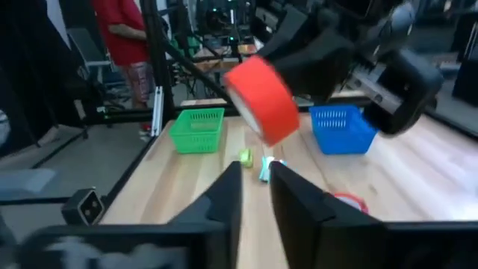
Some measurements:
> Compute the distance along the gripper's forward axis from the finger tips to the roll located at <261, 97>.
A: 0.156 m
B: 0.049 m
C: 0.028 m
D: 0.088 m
B
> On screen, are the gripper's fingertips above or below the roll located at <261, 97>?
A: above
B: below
B
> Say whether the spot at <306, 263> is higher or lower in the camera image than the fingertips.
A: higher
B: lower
B
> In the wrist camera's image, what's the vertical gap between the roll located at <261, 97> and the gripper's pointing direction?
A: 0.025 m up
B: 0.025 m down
A
